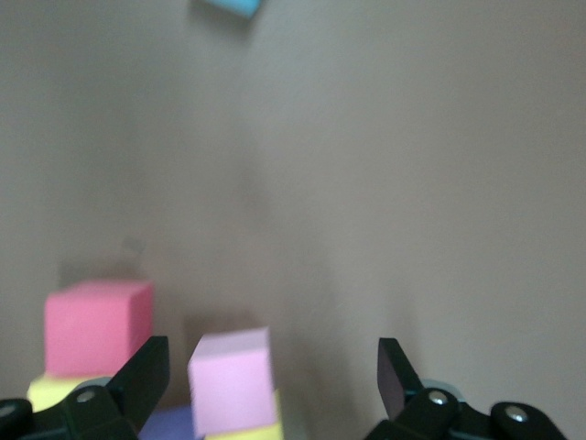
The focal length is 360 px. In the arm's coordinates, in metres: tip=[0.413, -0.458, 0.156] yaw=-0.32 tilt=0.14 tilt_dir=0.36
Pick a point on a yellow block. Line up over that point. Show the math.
Yellow block: at (48, 390)
Spot straight below the gripper: (265, 291)
Offset right in the image ≈ -0.158 m
Offset up in the image ≈ -0.053 m
Image right, in the arm's axes = (cos(yaw), sin(yaw)) = (cos(-0.32), sin(-0.32)) = (0.949, -0.315)
Image up, in the arm's axes = (-sin(yaw), cos(yaw)) = (0.315, 0.949)
Move = offset right × image right + offset up × image up = -0.158 × (0.949, -0.315) + (-0.053) × (0.315, 0.949) = (-0.167, -0.001) m
Target = tip + move = (0.413, -0.458) + (-0.167, -0.001) = (0.246, -0.459) m
Length of the move = √((-0.167)² + (-0.001)²) = 0.167 m
Lined up to begin with (within 0.02 m)? 0.167 ≥ 0.02, so no
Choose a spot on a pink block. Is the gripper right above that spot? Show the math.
Pink block: at (98, 321)
Spot straight below the gripper: (265, 291)
Offset right in the image ≈ -0.123 m
Offset up in the image ≈ -0.006 m
Image right, in the arm's axes = (cos(yaw), sin(yaw)) = (cos(-0.32), sin(-0.32)) = (0.949, -0.315)
Image up, in the arm's axes = (-sin(yaw), cos(yaw)) = (0.315, 0.949)
Move = offset right × image right + offset up × image up = -0.123 × (0.949, -0.315) + (-0.006) × (0.315, 0.949) = (-0.119, 0.033) m
Target = tip + move = (0.413, -0.458) + (-0.119, 0.033) = (0.294, -0.425) m
Length of the move = √((-0.119)² + 0.033²) = 0.123 m
Lined up (within 0.02 m)? 0.123 ≥ 0.02, so no
